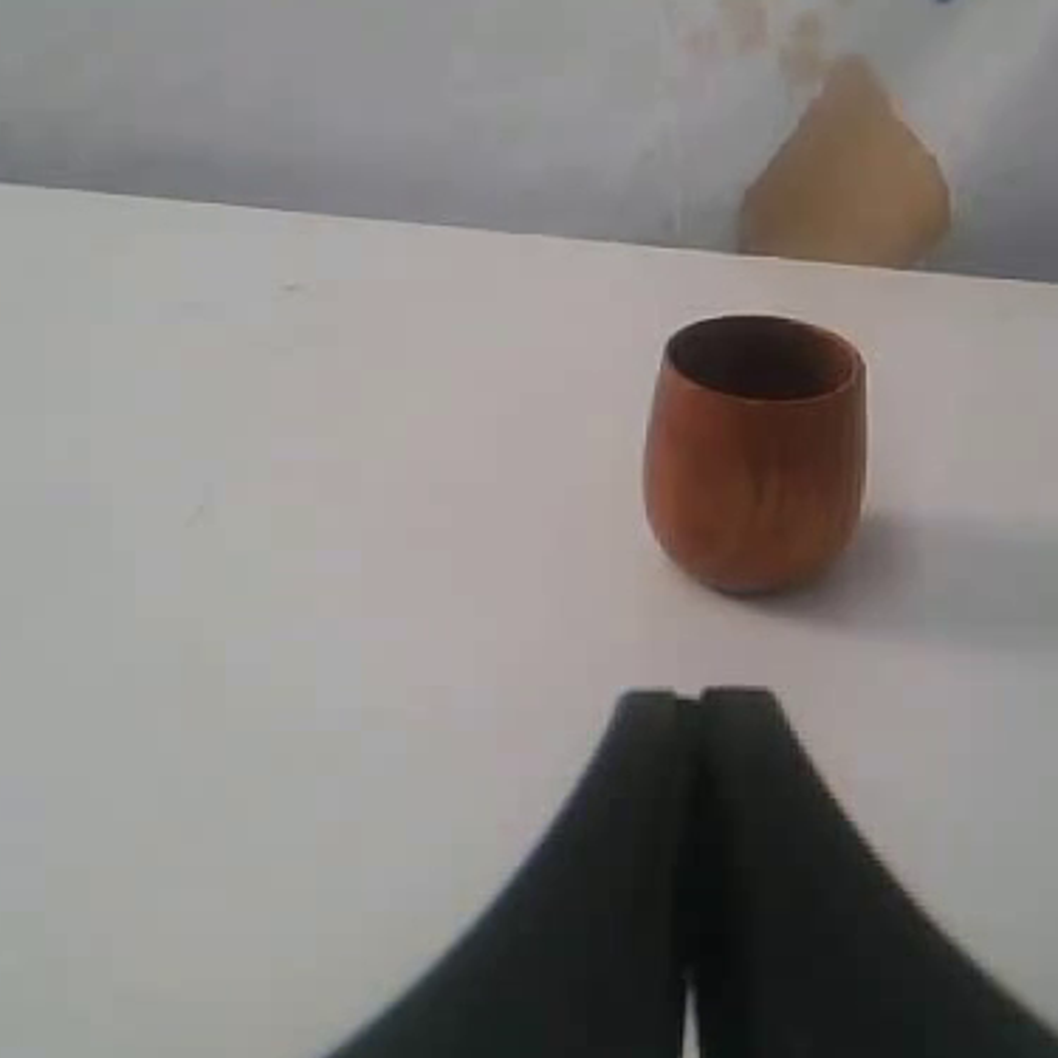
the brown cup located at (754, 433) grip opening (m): 0.069
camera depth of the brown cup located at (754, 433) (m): 0.421
